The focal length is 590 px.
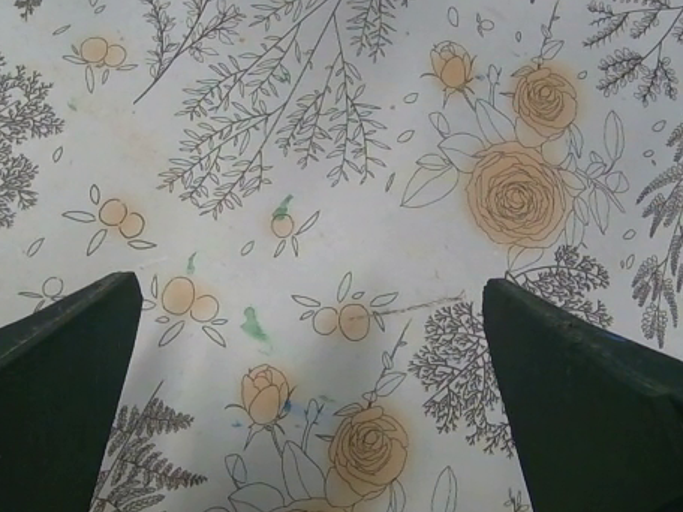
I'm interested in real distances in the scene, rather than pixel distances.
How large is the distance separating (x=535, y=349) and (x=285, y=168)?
0.393ft

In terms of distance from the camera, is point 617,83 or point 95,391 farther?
point 617,83

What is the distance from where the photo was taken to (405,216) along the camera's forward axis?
21.4 centimetres

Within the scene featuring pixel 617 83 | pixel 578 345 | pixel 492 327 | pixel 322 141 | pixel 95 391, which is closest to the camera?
pixel 578 345

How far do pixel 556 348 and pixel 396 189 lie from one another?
117mm

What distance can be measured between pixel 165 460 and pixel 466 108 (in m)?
0.16

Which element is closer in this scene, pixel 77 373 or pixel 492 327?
pixel 77 373

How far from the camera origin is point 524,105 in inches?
8.95

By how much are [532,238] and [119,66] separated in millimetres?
164

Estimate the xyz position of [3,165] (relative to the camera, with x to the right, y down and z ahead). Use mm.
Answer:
(-116, -31, 194)

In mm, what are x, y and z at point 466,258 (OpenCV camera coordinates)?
(45, 1, 216)

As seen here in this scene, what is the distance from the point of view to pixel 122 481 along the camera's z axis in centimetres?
18.8

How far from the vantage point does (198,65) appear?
209 millimetres

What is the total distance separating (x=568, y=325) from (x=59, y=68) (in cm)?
18.7

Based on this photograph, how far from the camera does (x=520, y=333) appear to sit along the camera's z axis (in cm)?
12.5

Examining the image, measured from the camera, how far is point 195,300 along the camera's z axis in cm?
19.9

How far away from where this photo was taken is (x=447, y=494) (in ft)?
0.67

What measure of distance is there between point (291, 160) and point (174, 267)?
56 millimetres

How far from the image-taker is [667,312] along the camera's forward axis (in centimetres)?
22.5

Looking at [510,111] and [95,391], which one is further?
[510,111]

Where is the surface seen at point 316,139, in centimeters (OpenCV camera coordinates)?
(-0.9, -4.3, 21.3)

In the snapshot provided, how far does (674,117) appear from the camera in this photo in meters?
0.24

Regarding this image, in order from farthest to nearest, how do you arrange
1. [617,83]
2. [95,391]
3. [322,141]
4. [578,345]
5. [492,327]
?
[617,83] > [322,141] > [492,327] > [95,391] > [578,345]
